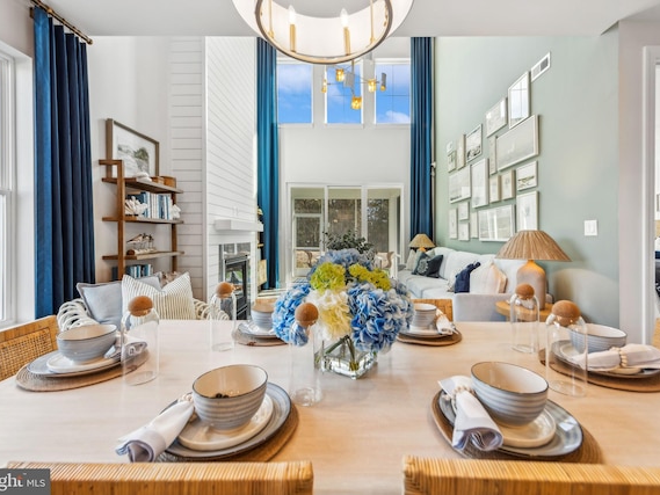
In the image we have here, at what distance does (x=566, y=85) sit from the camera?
91.6 inches

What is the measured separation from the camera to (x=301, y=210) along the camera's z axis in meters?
6.29

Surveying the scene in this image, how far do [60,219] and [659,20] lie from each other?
13.3 feet

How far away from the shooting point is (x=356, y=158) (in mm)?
6128

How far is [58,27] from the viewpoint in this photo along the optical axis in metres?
2.11

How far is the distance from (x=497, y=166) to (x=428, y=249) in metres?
2.43

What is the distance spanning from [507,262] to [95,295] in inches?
133

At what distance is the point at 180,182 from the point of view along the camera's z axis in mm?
3358

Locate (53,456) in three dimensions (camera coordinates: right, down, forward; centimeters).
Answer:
(-50, 38, 58)

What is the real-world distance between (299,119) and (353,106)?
217 centimetres

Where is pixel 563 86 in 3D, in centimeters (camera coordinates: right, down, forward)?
(184, -127, 236)

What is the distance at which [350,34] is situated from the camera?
1.27 m

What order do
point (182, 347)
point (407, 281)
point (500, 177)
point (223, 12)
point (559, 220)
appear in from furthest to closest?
1. point (407, 281)
2. point (500, 177)
3. point (559, 220)
4. point (223, 12)
5. point (182, 347)

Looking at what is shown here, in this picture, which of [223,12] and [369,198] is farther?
[369,198]

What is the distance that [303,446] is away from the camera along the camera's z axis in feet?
1.96

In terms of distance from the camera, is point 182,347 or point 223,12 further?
point 223,12

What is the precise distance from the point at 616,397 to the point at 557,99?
8.43ft

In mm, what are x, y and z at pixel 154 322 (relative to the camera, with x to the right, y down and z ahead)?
(-543, 235, 985)

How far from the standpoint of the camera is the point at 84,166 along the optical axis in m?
2.29

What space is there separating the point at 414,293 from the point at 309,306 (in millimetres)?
3695

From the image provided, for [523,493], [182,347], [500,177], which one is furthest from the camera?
[500,177]

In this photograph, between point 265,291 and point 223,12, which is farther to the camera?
point 265,291

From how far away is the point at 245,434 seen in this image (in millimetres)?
601
